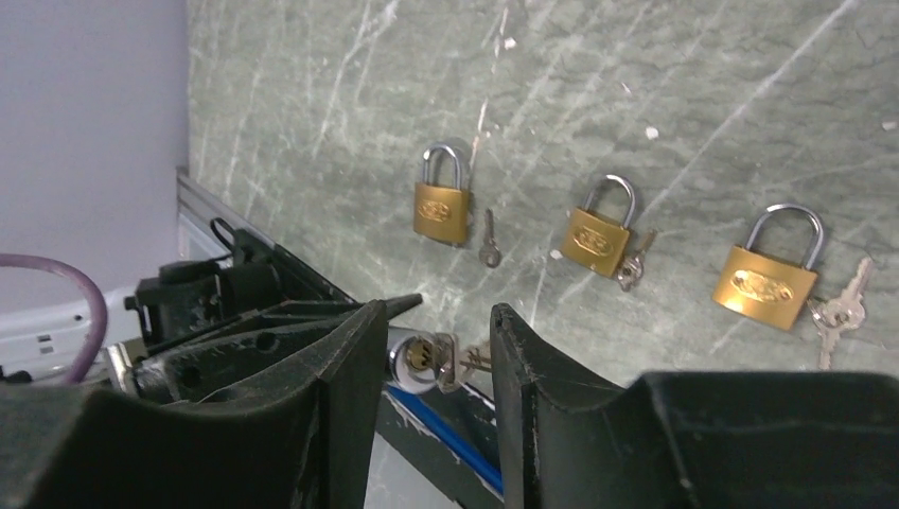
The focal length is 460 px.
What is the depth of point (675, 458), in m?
0.031
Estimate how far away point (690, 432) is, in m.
0.032
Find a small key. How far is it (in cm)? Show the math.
Location: (491, 257)
Edge pixels: (490, 209), (490, 267)
Apparent span = 267 − 209 = 58 px
Actual span ≈ 4.3 cm
Depth = focal length × actual span / apparent span = 460 × 4.3 / 58 = 34.1 cm
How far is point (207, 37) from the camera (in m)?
0.569
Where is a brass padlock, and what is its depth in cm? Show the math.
Location: (762, 291)
Edge pixels: (751, 317), (798, 204)
Apparent span = √((798 − 751)² + (317 − 204)²) = 122 px
Actual span ≈ 5.8 cm
Depth = focal length × actual span / apparent span = 460 × 5.8 / 122 = 21.9 cm
